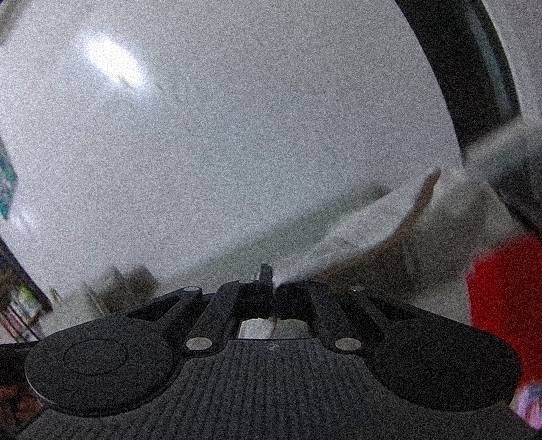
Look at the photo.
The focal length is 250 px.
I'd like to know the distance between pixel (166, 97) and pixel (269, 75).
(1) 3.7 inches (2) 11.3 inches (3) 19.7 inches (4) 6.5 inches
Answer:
2
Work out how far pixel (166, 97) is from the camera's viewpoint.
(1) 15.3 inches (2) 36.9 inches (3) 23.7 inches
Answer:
3
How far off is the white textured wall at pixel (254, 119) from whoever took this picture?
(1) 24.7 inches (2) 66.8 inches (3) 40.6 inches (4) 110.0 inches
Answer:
1
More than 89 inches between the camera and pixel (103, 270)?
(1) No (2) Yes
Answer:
1
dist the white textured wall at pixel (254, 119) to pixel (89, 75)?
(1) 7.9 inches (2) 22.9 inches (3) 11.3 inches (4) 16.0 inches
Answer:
2
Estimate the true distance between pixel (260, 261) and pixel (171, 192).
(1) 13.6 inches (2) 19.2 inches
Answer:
1
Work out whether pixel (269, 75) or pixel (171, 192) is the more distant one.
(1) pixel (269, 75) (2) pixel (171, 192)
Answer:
2
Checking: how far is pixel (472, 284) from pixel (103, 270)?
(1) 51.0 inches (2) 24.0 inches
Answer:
1
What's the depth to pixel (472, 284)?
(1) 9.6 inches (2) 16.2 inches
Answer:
2
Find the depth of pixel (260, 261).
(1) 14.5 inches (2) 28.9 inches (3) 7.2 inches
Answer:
2
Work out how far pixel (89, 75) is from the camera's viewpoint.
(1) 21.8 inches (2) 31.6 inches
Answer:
1
